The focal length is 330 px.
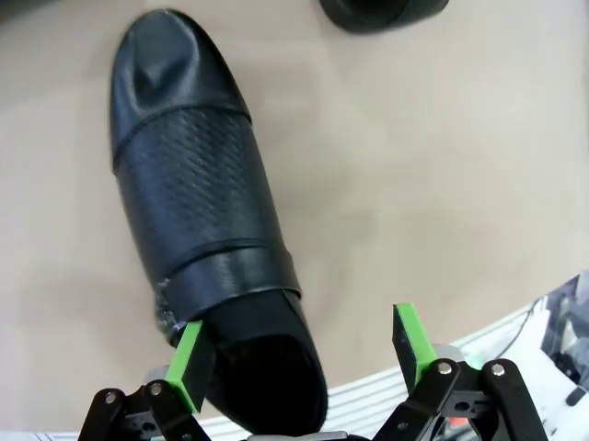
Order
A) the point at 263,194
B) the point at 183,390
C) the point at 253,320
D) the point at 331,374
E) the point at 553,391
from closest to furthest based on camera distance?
the point at 183,390
the point at 253,320
the point at 263,194
the point at 331,374
the point at 553,391

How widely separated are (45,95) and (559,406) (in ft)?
2.413

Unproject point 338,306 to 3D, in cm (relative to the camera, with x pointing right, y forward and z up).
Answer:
(3.4, 26.2, -6.5)

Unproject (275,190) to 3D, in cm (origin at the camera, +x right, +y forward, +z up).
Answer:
(-1.3, 22.2, 2.4)

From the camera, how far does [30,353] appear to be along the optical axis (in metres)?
0.213

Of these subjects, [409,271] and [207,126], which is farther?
[409,271]

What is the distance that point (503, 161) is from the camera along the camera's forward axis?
0.258 meters

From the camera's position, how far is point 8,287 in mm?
193

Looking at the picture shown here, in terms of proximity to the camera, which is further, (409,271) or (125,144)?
(409,271)

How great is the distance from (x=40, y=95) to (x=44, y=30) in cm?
4.7

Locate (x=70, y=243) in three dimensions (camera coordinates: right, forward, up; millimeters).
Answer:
(-159, 199, -13)

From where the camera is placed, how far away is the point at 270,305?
0.462 ft

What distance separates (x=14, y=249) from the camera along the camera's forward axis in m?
0.188

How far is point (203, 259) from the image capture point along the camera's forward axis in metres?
0.140

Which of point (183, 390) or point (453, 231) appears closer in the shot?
point (183, 390)

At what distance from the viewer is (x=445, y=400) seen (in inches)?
3.17

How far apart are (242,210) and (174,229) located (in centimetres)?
3.3

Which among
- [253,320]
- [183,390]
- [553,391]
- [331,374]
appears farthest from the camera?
[553,391]

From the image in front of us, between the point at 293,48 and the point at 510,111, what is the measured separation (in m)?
0.201

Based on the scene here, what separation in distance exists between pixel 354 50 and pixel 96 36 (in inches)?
6.85

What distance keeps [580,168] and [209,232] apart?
0.411 m

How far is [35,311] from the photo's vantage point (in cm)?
20.5

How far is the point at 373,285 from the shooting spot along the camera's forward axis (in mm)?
263
